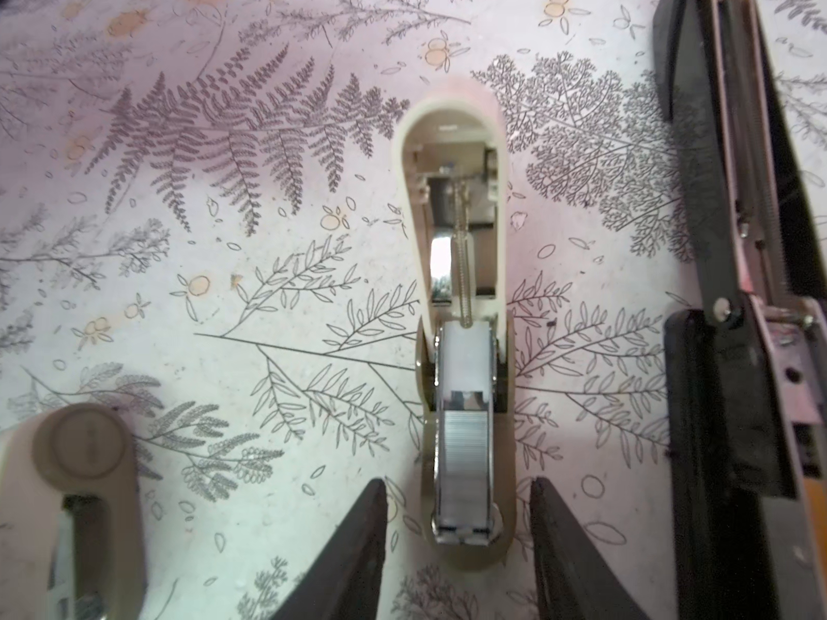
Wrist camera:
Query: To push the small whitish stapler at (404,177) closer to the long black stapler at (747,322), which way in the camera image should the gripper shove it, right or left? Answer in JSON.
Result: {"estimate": "right"}
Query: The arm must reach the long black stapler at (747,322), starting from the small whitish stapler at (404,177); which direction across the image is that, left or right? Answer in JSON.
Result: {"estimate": "right"}
